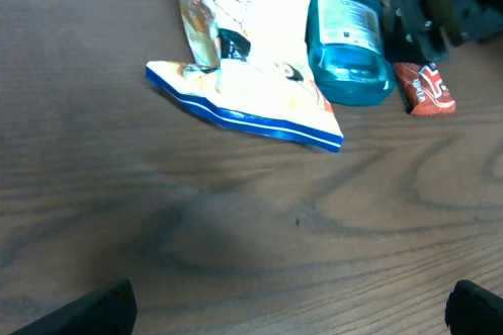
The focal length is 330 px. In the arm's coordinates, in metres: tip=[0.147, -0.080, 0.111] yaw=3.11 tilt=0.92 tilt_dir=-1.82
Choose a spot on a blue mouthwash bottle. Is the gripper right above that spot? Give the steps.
Blue mouthwash bottle: pixel (351, 67)
Where the gripper would land: (231, 317)
Error right in the image: about 0.077 m
Error up in the image: about 0.191 m
Image right, in the arm's axes = (cos(yaw), sin(yaw)) = (cos(3.11), sin(3.11)) = (-1.000, 0.032)
Image up, in the arm's axes = (-sin(yaw), cos(yaw)) = (-0.032, -1.000)
Move = error right * image right + error up * image up = 0.077 * (-1.000, 0.032) + 0.191 * (-0.032, -1.000) = (-0.083, -0.189) m
New position = tip + move = (0.147, -0.080) + (-0.083, -0.189) = (0.064, -0.269) m
Length of the move = sqrt((-0.083)^2 + (-0.189)^2) = 0.206 m
Lined up (within 0.02 m)? 0.206 >= 0.02, so no
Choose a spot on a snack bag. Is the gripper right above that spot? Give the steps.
Snack bag: pixel (427, 97)
Where the gripper would land: (231, 317)
Error right in the image: about 0.159 m
Error up in the image: about 0.190 m
Image right, in the arm's axes = (cos(yaw), sin(yaw)) = (cos(3.11), sin(3.11)) = (-1.000, 0.032)
Image up, in the arm's axes = (-sin(yaw), cos(yaw)) = (-0.032, -1.000)
Move = error right * image right + error up * image up = 0.159 * (-1.000, 0.032) + 0.190 * (-0.032, -1.000) = (-0.165, -0.185) m
New position = tip + move = (0.147, -0.080) + (-0.165, -0.185) = (-0.018, -0.265) m
Length of the move = sqrt((-0.165)^2 + (-0.185)^2) = 0.248 m
Lined up (within 0.02 m)? 0.248 >= 0.02, so no
